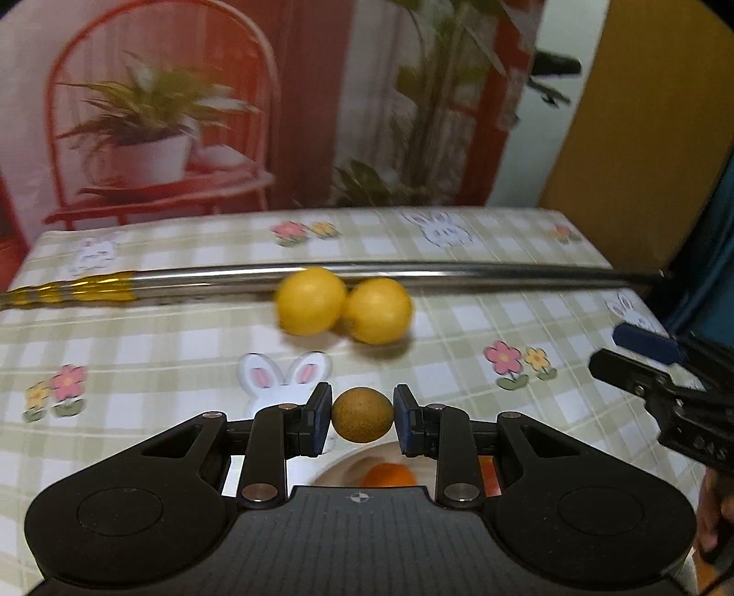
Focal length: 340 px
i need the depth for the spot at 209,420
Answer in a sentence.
The spot at 209,420 lies at roughly 9.2cm from the camera.
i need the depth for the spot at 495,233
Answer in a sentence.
The spot at 495,233 lies at roughly 47.1cm from the camera.
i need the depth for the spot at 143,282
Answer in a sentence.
The spot at 143,282 lies at roughly 28.4cm from the camera.
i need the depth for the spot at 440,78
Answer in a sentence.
The spot at 440,78 lies at roughly 51.1cm from the camera.
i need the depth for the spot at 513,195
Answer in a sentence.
The spot at 513,195 lies at roughly 104.5cm from the camera.
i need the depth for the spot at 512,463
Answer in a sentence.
The spot at 512,463 lies at roughly 7.3cm from the camera.
